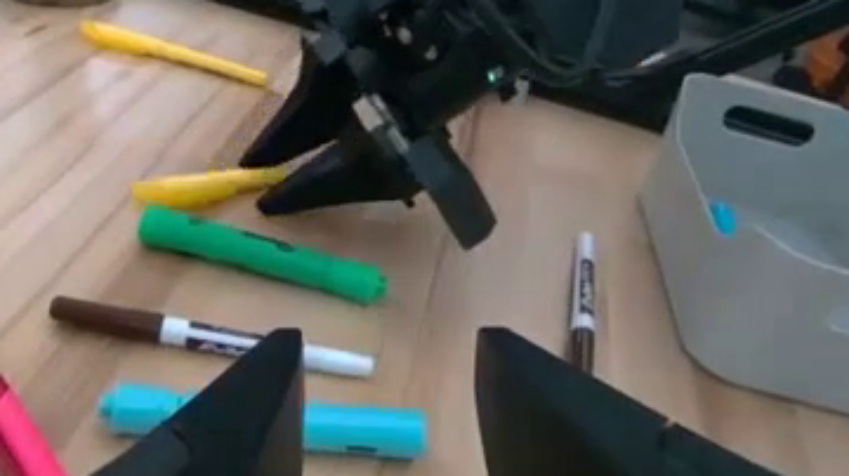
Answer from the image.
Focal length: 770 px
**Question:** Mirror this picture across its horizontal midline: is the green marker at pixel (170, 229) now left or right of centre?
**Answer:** left

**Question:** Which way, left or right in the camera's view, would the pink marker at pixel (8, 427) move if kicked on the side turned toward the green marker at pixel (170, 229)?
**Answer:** left

